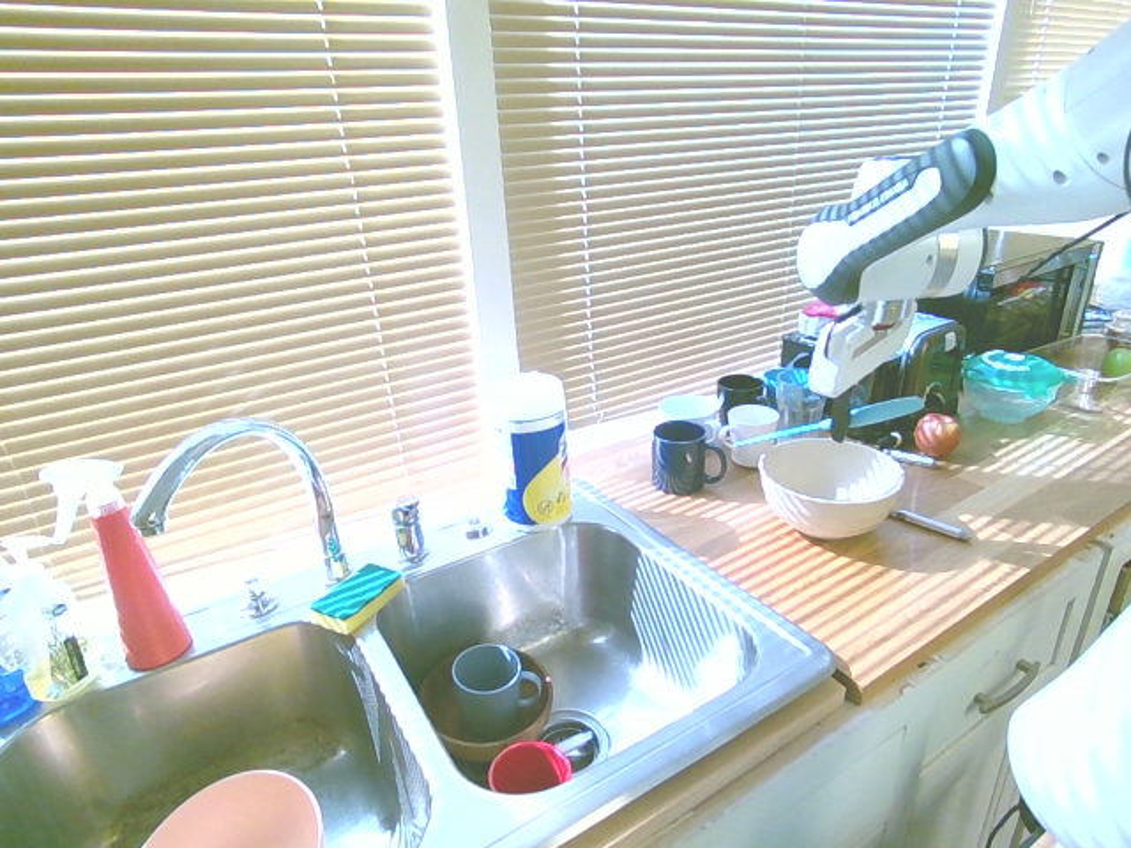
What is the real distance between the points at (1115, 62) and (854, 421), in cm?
53.8
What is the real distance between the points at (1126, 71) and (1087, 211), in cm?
10.0
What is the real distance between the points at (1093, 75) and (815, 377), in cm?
40.5
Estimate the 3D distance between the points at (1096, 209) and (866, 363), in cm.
37.0
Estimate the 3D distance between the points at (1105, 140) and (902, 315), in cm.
37.4
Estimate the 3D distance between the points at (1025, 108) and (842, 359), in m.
0.336
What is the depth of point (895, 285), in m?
0.674
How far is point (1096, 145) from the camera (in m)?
0.436
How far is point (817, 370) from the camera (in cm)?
79.5
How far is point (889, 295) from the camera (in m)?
0.690
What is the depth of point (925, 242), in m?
0.656
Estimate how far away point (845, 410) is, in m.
0.874
